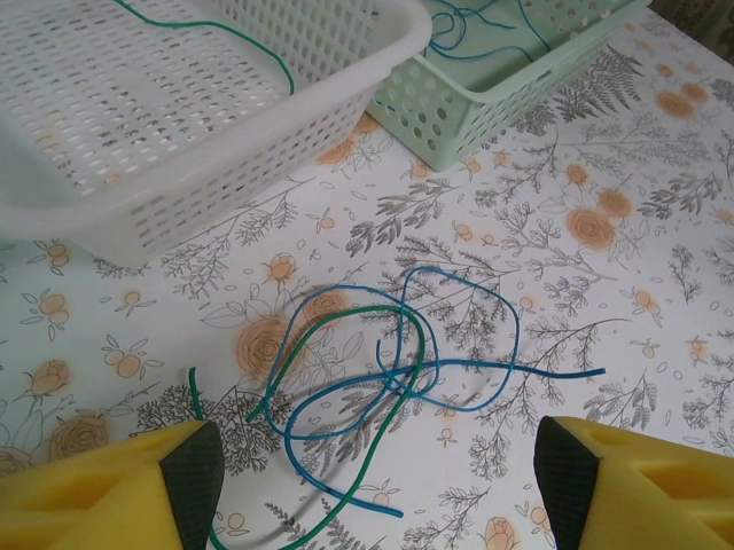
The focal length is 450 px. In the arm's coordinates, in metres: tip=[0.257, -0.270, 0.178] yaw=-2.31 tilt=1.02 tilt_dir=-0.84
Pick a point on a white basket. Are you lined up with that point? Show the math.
White basket: at (141, 128)
Going straight down, the gripper lands at: (327, 505)
Error right in the image: about -0.147 m
Error up in the image: about 0.242 m
Image right, in the arm's axes = (cos(yaw), sin(yaw)) = (cos(-2.31), sin(-2.31)) = (-0.674, -0.739)
Image up, in the arm's axes = (-sin(yaw), cos(yaw)) = (0.739, -0.674)
Move = error right * image right + error up * image up = -0.147 * (-0.674, -0.739) + 0.242 * (0.739, -0.674) = (0.278, -0.054) m
Target = tip + move = (0.257, -0.270) + (0.278, -0.054) = (0.535, -0.324) m
Length of the move = sqrt(0.278^2 + (-0.054)^2) = 0.283 m
Lined up (within 0.02 m)? 0.283 >= 0.02, so no
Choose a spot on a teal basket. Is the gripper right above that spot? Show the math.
Teal basket: at (442, 105)
Going straight down, the gripper lands at: (327, 505)
Error right in the image: about 0.061 m
Error up in the image: about 0.236 m
Image right, in the arm's axes = (cos(yaw), sin(yaw)) = (cos(-2.31), sin(-2.31)) = (-0.674, -0.739)
Image up, in the arm's axes = (-sin(yaw), cos(yaw)) = (0.739, -0.674)
Move = error right * image right + error up * image up = 0.061 * (-0.674, -0.739) + 0.236 * (0.739, -0.674) = (0.133, -0.204) m
Target = tip + move = (0.257, -0.270) + (0.133, -0.204) = (0.390, -0.474) m
Length of the move = sqrt(0.133^2 + (-0.204)^2) = 0.244 m
Lined up (within 0.02 m)? 0.244 >= 0.02, so no
